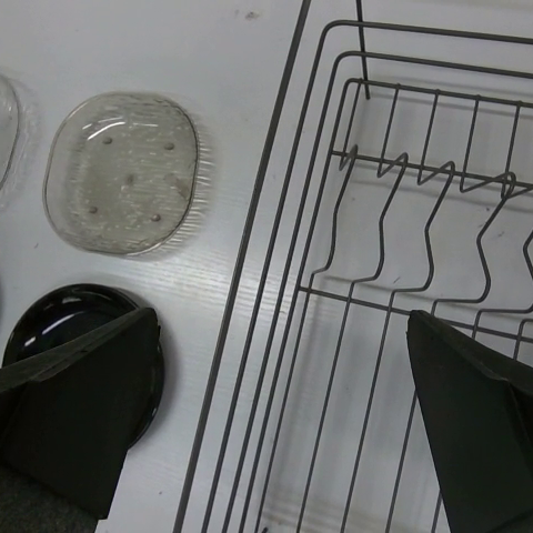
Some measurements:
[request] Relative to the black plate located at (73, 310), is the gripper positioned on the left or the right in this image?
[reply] right
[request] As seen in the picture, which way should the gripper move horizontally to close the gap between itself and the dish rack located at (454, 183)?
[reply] right
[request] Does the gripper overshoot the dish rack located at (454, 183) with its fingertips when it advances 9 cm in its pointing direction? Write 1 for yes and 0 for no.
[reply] 0
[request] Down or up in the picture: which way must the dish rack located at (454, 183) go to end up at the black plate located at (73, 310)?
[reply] down
